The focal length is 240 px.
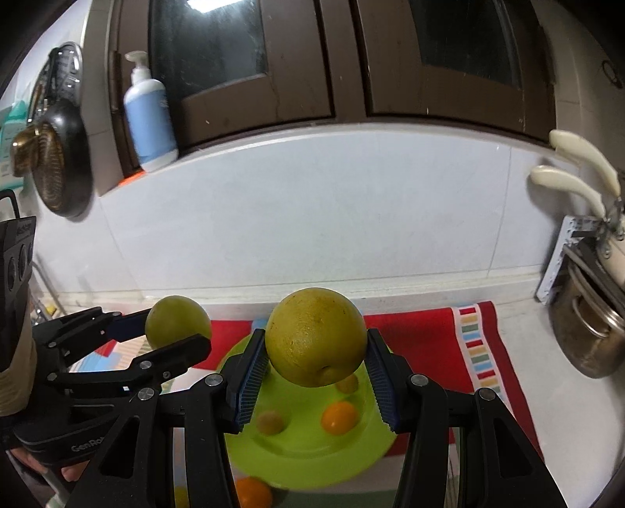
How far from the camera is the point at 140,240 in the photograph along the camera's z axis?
29.5cm

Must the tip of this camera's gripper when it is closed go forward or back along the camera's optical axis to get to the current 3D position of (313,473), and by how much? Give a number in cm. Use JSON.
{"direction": "forward", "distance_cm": 2.8}

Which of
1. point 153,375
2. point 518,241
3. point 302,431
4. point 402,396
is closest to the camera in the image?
point 402,396

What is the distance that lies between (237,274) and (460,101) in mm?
395

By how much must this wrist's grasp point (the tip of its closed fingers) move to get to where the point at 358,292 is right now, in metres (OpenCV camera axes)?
(0.055, -0.005, 0.187)

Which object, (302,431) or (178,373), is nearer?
(178,373)

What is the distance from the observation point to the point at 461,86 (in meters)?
0.208

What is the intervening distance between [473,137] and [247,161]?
25.5cm

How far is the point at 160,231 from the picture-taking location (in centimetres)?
28.5

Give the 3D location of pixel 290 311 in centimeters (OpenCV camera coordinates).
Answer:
(-1.1, 1.8, 10.0)

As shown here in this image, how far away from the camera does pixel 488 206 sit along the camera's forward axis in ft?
0.786

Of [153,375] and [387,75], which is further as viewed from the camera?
[387,75]

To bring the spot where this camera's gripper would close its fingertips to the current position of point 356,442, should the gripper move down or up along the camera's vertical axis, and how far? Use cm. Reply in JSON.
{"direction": "down", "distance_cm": 12.8}

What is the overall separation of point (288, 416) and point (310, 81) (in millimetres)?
389

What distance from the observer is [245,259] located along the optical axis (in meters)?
0.305

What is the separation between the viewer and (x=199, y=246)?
29.7 cm

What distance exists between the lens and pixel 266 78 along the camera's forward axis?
23.0 centimetres

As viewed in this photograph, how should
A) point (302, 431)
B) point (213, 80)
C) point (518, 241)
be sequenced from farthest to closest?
1. point (518, 241)
2. point (213, 80)
3. point (302, 431)

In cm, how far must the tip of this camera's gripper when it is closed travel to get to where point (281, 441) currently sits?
15.7

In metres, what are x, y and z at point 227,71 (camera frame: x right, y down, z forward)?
(-0.119, -0.264, 0.226)

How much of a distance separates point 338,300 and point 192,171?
0.242 metres

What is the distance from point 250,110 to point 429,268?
31.7 centimetres

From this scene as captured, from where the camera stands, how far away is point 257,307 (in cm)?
32.9

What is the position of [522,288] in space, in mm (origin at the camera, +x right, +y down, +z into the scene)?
(340, 34, 288)

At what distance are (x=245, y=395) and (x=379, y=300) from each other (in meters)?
0.260

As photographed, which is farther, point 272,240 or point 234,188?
point 272,240

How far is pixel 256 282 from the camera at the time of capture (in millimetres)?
326
